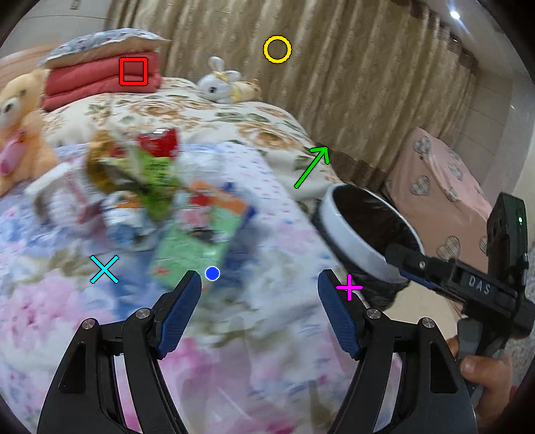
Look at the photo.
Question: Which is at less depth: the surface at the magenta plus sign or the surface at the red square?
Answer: The surface at the magenta plus sign

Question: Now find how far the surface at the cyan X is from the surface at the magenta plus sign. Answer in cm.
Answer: 26 centimeters

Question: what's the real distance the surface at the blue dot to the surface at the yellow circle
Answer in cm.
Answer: 163 centimeters

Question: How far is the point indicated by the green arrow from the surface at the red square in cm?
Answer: 152 centimeters

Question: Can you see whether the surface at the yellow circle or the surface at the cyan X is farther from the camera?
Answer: The surface at the yellow circle

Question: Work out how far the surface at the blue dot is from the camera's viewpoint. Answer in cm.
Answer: 15 centimeters

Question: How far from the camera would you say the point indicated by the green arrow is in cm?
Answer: 163 centimeters

